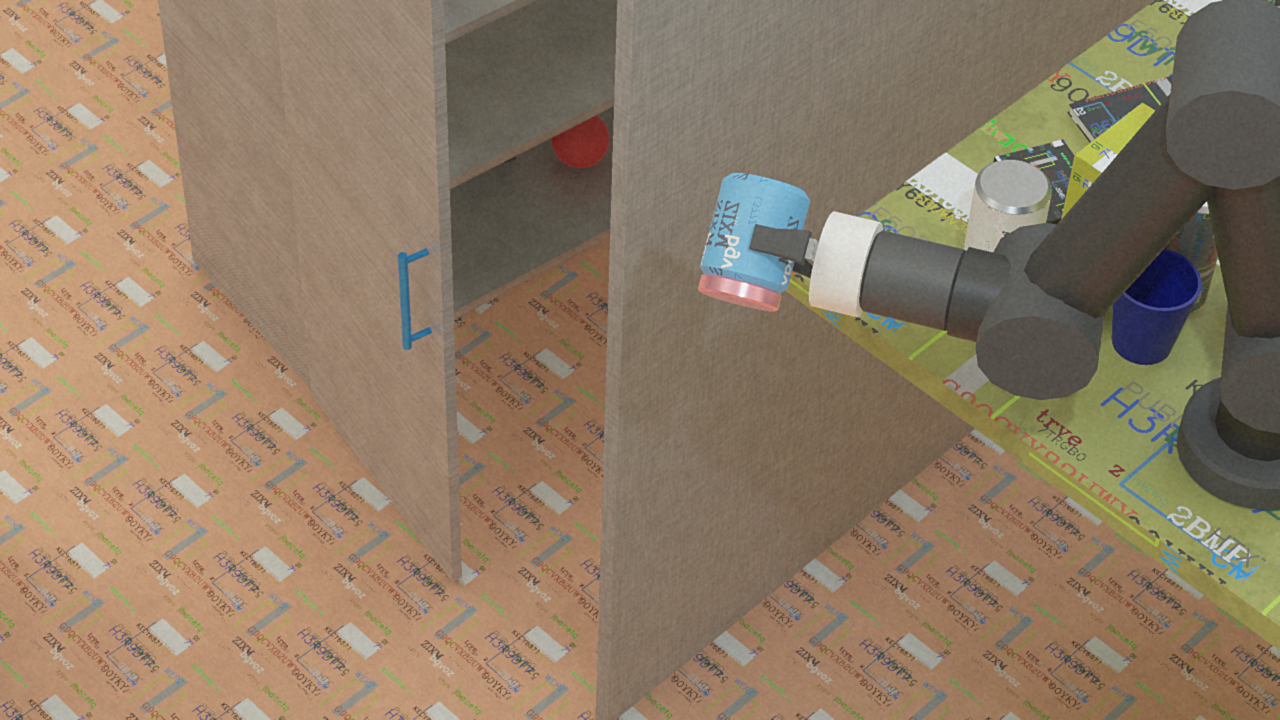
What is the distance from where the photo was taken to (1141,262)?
2.087m

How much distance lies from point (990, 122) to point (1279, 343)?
0.506 metres

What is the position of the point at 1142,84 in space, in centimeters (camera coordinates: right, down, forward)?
(47.8, -26.2, 257.6)

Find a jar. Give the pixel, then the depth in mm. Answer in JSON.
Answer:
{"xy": [734, 235], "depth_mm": 2194}

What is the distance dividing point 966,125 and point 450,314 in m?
0.604

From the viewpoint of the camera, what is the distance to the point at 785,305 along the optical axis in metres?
2.903

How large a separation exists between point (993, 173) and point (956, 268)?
0.648 ft

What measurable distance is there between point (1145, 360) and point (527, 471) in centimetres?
124.7

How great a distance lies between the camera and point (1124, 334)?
7.646ft

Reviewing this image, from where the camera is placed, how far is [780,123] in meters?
2.668

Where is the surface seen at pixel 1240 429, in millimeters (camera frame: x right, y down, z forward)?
(493, 57, 2223)

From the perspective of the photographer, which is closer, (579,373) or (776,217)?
(776,217)

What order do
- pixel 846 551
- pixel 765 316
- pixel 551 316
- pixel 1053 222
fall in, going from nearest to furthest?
pixel 1053 222 → pixel 765 316 → pixel 846 551 → pixel 551 316

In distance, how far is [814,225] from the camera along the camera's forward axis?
2846 millimetres

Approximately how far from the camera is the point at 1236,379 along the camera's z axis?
2151mm

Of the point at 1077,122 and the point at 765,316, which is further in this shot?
the point at 765,316

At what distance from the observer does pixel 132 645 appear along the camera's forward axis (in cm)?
324.2

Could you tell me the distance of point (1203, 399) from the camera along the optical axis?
2.281 m
